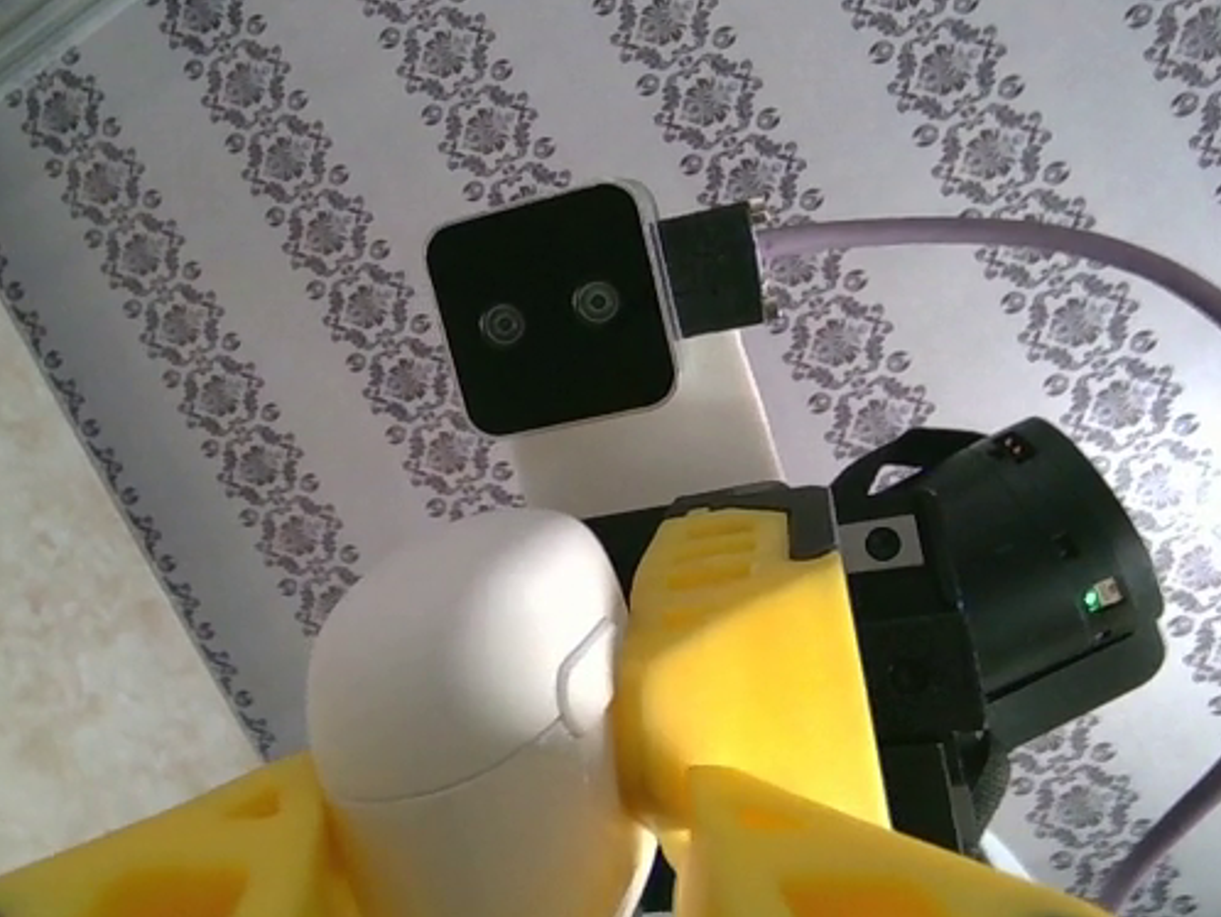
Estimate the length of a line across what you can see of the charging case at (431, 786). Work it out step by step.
Physical span ≈ 2.7 cm
Opposite edges: (328, 799), (611, 764)
Apparent span = √((611 - 328)² + (799 - 764)²) = 285 px
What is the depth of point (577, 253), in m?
0.175
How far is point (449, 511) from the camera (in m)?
0.700
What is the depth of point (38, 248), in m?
0.729
